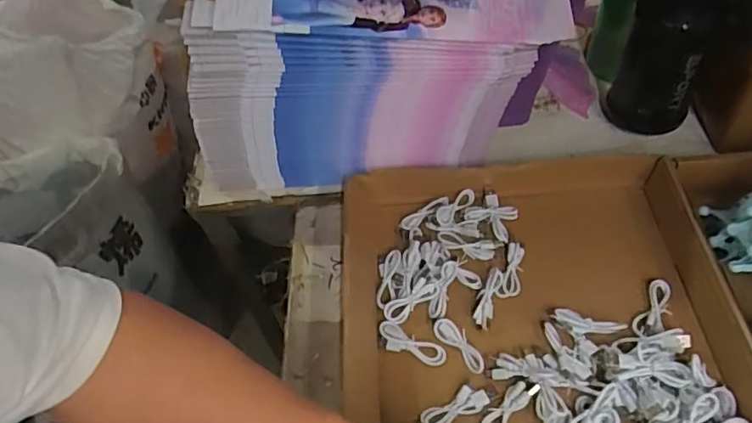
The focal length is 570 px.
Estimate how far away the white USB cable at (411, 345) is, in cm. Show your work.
Endpoints: (378, 331), (446, 356)
Physical span ≈ 7.3 cm
Span in pixels = sqrt((446 - 378)^2 + (356 - 331)^2) = 72 px
Depth = focal length * physical span / span in pixels = 570 * 7.3 / 72 = 57.8 cm
